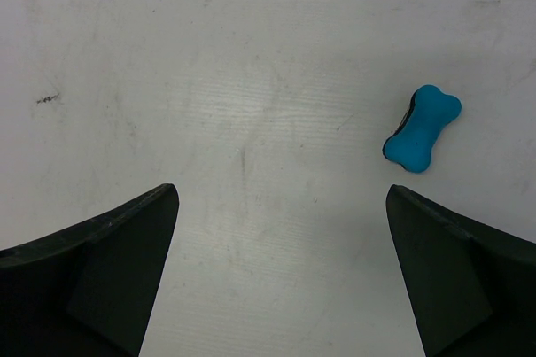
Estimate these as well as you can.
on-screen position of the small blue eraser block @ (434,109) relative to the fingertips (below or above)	above
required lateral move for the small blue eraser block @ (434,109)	right
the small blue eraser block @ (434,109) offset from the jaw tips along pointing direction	12.2 cm
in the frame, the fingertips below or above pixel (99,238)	above
